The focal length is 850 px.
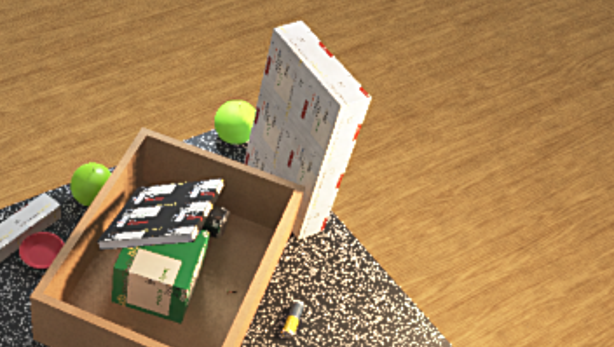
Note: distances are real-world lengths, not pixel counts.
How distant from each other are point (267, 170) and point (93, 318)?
0.478 m

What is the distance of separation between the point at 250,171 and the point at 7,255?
433mm

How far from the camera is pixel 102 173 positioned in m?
1.444

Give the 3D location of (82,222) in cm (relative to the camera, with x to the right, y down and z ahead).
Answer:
(-35.0, 7.5, 130.1)

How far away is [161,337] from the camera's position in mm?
1325

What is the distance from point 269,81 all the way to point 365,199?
4.801ft

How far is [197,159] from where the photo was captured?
1462 mm

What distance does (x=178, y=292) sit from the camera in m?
1.289

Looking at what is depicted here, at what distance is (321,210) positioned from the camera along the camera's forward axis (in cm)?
149.4

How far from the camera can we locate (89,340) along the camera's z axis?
121.9 centimetres

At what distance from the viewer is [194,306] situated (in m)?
1.379

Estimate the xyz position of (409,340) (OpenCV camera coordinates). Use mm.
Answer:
(163, 274, 1429)

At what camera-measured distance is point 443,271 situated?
273.5cm

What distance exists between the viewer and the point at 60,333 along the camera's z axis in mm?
1234

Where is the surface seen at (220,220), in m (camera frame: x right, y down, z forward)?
(-0.147, 0.080, 1.450)
